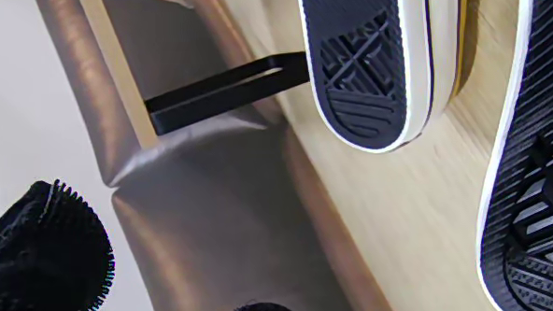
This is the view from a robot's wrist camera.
Along the camera's viewing axis, the surface at (x=384, y=70) is 22.9 centimeters out.
Checking the surface at (x=297, y=127) against the surface at (x=440, y=259), the one with less depth is the surface at (x=440, y=259).
The distance between the lens and the surface at (x=172, y=4) is 69.2 centimeters.
A string stretched from the surface at (x=137, y=297) to the surface at (x=297, y=127) would measure 24.5 centimeters.
